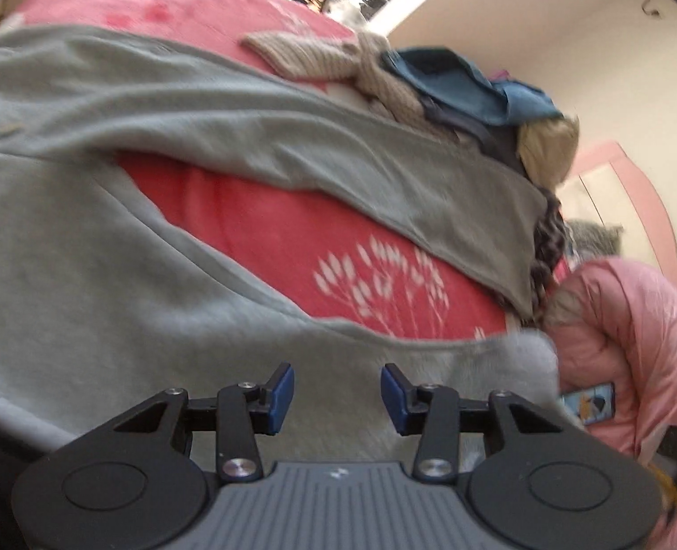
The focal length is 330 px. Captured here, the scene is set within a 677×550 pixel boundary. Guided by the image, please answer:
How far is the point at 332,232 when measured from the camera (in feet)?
1.045

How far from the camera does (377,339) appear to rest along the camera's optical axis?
268 mm

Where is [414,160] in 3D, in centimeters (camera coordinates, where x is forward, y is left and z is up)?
(46.9, -11.4, 17.2)

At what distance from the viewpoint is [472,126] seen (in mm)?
479

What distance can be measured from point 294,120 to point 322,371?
0.831ft

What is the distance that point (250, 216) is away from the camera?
0.259m

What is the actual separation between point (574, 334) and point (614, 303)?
0.336ft

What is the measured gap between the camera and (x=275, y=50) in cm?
39.8

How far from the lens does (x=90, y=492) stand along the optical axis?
3.8 cm

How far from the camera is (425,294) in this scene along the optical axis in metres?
0.379

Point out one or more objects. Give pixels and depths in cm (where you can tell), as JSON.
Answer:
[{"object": "beige knit", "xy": [335, 56], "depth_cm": 44.9}, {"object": "red flowered bed", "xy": [291, 230], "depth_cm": 28.6}, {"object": "pink puffy jacket", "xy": [623, 336]}, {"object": "dark plaid garment", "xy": [546, 247], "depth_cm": 59.3}]

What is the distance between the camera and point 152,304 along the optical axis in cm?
17.4

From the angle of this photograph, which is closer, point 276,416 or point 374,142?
point 276,416

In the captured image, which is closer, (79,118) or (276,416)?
(276,416)

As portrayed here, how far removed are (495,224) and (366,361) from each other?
1.306ft

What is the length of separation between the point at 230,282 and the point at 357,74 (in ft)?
1.475

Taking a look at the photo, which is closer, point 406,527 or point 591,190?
point 406,527

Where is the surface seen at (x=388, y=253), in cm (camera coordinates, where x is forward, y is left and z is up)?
(36.4, -5.5, 2.4)
